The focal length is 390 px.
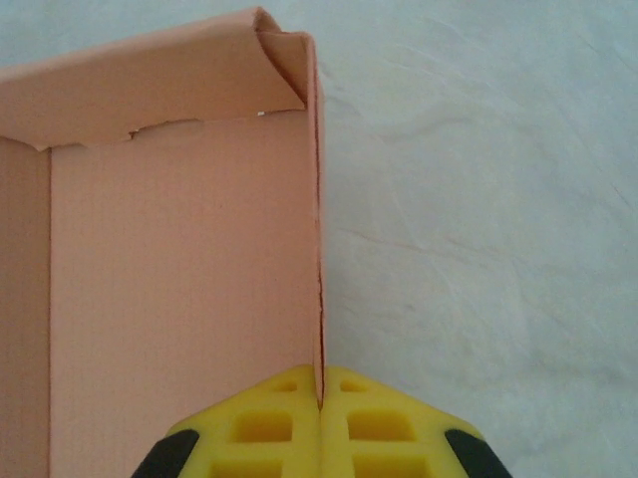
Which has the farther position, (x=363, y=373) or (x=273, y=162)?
(x=363, y=373)

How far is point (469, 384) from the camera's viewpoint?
6.32 inches

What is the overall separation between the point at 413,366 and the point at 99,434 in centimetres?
11.8

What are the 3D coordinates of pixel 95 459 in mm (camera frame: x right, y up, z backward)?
(-74, -74, -130)

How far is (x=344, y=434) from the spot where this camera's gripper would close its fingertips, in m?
0.03

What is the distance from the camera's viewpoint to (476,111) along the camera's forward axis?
0.17 m

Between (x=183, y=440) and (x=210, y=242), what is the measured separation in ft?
0.22

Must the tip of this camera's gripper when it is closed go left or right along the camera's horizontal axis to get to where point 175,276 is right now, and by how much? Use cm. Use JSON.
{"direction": "left", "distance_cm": 4.5}

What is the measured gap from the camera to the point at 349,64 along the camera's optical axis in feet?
0.58

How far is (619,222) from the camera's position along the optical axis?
6.66 inches

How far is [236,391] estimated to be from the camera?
0.12 metres

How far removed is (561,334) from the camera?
16.3cm

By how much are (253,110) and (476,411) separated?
0.473 feet

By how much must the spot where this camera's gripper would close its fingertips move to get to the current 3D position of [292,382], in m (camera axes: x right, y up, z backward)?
(-0.006, 0.005, 0.011)

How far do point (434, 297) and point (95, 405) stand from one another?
0.435 ft

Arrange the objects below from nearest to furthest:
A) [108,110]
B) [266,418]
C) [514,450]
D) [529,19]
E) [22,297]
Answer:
[266,418] → [108,110] → [22,297] → [514,450] → [529,19]

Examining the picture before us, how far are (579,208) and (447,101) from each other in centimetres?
7.5

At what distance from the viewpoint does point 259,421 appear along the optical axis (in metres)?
0.07

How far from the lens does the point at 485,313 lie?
16.4cm

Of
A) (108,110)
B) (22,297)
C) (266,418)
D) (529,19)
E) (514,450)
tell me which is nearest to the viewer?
(266,418)

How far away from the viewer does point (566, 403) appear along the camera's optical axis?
159 millimetres

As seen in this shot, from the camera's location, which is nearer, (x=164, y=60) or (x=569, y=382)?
(x=164, y=60)

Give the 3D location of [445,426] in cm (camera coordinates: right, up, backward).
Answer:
(2.1, -3.1, -6.4)

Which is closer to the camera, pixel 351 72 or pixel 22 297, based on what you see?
pixel 22 297

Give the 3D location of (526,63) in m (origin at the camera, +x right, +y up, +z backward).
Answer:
(0.098, 0.082, -0.178)

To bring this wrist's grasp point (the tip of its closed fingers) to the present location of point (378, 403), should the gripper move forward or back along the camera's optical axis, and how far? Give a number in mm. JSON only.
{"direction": "back", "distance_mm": 21}
